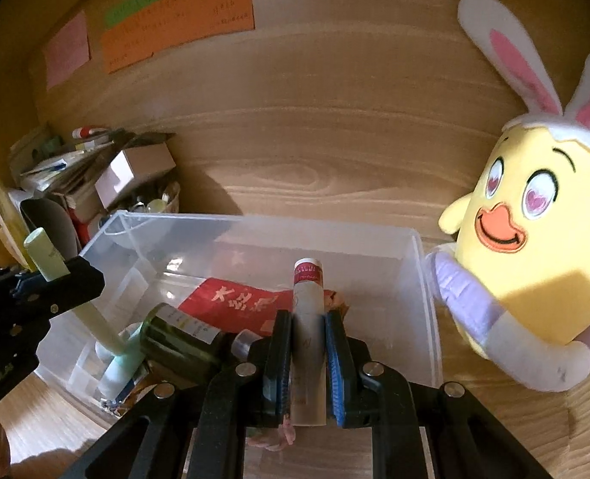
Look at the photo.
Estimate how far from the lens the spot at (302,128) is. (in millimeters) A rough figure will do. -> roughly 228 mm
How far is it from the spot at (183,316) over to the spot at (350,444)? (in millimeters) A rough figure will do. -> roughly 136 mm
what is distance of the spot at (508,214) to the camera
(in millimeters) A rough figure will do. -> roughly 115 mm
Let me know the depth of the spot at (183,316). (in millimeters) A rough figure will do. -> roughly 157 mm
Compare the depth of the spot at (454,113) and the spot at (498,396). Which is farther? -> the spot at (454,113)
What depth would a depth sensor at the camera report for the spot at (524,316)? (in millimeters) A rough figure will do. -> roughly 95 mm
